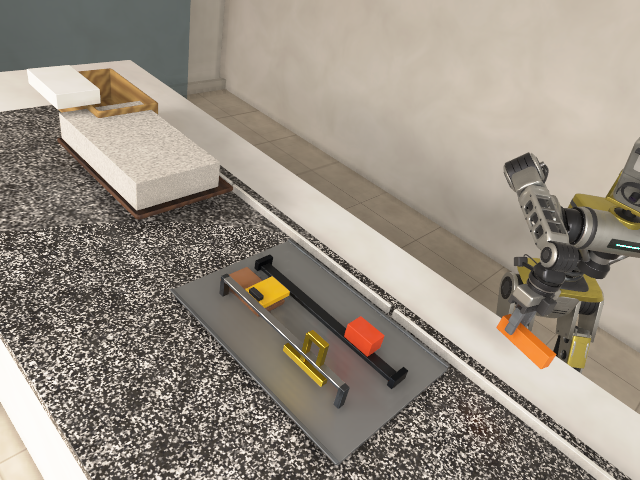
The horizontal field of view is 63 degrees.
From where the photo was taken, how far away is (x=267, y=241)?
5.174 ft

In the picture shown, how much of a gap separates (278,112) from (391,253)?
298.9 cm

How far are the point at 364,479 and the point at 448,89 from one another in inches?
106.84

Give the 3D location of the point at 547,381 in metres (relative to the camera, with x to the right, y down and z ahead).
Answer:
(0.603, 0.375, 1.375)

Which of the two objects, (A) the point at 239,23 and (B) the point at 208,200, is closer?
(B) the point at 208,200

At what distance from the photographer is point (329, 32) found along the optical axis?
12.309ft

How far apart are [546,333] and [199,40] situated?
3588 mm

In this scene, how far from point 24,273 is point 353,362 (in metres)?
0.842

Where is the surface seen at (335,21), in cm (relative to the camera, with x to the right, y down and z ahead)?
(11.0, -155.1, 368.3)

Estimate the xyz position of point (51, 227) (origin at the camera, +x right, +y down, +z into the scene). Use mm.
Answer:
(-748, -35, 1445)

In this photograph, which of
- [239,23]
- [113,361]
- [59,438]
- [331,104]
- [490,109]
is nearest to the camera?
[113,361]

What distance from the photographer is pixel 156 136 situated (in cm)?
165.0

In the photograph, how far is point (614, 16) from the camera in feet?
8.179

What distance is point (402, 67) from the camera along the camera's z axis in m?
3.413

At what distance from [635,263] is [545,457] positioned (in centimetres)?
205.4

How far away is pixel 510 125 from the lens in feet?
9.915

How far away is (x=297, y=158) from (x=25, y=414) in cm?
276.2

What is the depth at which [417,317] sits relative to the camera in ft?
4.687

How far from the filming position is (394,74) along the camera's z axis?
3.474 m

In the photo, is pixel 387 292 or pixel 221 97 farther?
pixel 221 97

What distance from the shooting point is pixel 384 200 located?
373.6 cm

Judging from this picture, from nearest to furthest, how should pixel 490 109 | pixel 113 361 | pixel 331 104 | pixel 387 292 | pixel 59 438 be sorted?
1. pixel 113 361
2. pixel 59 438
3. pixel 387 292
4. pixel 490 109
5. pixel 331 104
